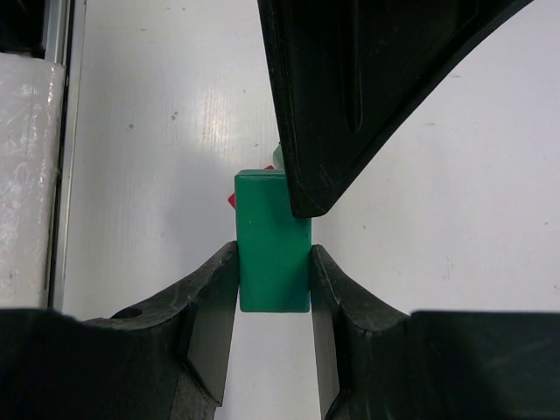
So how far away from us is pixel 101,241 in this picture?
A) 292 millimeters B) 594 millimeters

A

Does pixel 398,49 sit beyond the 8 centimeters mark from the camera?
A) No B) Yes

B

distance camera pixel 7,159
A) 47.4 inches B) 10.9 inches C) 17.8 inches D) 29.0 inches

B

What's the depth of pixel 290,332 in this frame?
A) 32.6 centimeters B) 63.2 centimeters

A

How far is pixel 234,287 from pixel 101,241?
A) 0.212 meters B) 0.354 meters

A

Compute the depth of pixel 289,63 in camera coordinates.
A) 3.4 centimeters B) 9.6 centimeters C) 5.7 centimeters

B

